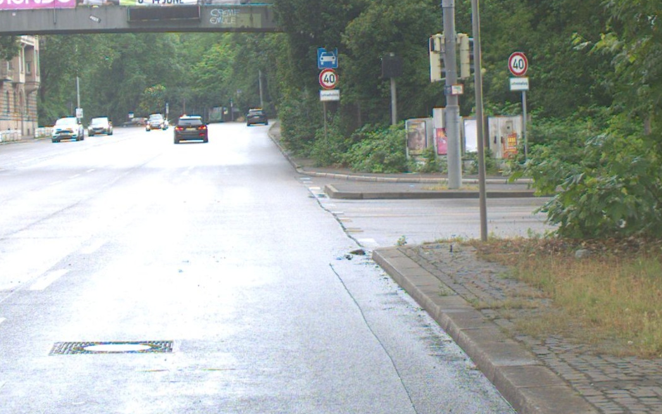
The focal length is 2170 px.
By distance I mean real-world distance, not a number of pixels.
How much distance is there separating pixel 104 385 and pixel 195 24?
205ft

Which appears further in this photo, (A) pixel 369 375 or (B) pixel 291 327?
(B) pixel 291 327

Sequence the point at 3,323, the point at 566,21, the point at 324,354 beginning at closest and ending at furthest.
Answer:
the point at 324,354 → the point at 3,323 → the point at 566,21

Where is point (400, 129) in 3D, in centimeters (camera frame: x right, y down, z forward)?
(196, -218, 6168)

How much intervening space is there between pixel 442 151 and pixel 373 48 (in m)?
6.04

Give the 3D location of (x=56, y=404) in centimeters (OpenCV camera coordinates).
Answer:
(-150, 108, 1183)

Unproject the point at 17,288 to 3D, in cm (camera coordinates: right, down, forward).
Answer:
(-292, 75, 2011)

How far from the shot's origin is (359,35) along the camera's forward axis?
6288 cm

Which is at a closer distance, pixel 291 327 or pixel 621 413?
pixel 621 413

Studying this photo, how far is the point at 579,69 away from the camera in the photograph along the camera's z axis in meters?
59.8

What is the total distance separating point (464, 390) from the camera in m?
12.2

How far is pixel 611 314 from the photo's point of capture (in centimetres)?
1465

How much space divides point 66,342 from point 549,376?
4.45 meters

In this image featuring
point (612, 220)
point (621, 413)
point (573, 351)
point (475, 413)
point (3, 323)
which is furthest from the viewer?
point (612, 220)

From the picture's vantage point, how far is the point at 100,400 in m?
12.0

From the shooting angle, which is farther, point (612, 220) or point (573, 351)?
point (612, 220)

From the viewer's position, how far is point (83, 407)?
456 inches

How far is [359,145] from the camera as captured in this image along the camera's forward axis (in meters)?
62.4

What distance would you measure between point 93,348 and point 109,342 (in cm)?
14

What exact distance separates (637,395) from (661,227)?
11.6 metres

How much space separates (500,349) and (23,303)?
6.43 metres

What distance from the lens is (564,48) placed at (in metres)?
57.0

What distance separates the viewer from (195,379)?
12970mm
